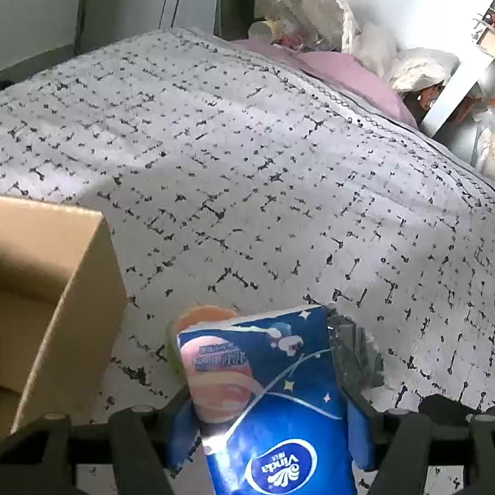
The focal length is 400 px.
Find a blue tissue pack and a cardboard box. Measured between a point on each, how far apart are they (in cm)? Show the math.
Blue tissue pack: at (271, 405), depth ≈ 12.3 cm
Cardboard box: at (39, 267), depth ≈ 21.1 cm
Difference across the image ≈ 14.9 cm
Depth difference = 21.1 − 12.3 = 8.8 cm
Total distance = √(difference across the image² + depth difference²) = √(14.9² + 8.8²) = 17.3 cm
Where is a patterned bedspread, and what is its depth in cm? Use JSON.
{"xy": [244, 185], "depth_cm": 36.6}
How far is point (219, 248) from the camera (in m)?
0.308
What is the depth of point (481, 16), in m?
0.610
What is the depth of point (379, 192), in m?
0.423
